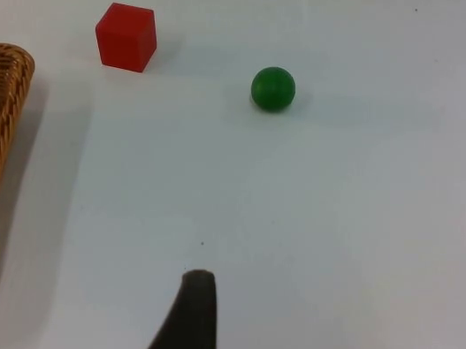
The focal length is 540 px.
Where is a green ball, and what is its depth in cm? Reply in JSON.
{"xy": [273, 87], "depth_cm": 51.4}
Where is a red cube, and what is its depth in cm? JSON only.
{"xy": [126, 32], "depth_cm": 54.9}
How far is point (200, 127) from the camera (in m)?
0.53
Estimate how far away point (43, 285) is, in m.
0.42
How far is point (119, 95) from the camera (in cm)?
56.0
